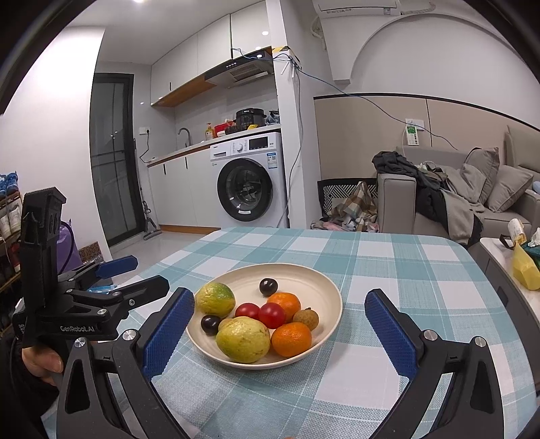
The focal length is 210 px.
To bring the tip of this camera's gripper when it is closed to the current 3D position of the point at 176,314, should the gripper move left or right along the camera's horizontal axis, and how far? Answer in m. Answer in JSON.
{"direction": "left", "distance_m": 0.051}

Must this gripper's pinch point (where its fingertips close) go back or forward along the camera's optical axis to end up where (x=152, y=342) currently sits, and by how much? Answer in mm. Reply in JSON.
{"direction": "back", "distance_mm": 69}

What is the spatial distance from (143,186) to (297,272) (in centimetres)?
249.3

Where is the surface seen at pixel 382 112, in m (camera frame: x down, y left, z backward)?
(-1.034, -0.877, -1.388)

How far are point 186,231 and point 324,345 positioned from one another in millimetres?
2206

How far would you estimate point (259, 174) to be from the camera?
1.41 m

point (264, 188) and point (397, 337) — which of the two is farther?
point (264, 188)

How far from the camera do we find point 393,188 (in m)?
0.94

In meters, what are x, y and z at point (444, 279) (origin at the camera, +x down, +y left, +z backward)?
(0.076, -0.278, -0.260)

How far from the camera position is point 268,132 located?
133.4 centimetres

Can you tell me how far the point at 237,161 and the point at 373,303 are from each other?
1496mm

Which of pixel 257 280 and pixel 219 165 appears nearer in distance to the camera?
pixel 257 280

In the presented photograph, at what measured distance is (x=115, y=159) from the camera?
5.573ft

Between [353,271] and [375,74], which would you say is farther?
[375,74]

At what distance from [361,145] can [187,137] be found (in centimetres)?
205.6

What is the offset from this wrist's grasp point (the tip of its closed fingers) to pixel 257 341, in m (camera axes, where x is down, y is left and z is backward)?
(0.060, 0.021, -0.039)

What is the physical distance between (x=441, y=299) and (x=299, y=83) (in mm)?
1530

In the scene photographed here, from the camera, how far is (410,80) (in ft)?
3.80

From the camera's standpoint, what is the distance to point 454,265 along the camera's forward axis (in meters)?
0.29

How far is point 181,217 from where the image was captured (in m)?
2.08

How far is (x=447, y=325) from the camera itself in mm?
176

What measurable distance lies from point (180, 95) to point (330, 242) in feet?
8.32

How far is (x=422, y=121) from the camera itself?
1.25 m

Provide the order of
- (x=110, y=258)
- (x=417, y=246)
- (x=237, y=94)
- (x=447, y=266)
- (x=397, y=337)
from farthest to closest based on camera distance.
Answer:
1. (x=237, y=94)
2. (x=110, y=258)
3. (x=417, y=246)
4. (x=447, y=266)
5. (x=397, y=337)

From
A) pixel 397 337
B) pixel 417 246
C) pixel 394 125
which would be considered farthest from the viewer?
pixel 394 125

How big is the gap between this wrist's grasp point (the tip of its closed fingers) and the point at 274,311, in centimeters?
9.1

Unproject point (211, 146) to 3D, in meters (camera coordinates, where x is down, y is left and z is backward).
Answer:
(-0.710, 0.551, -1.506)
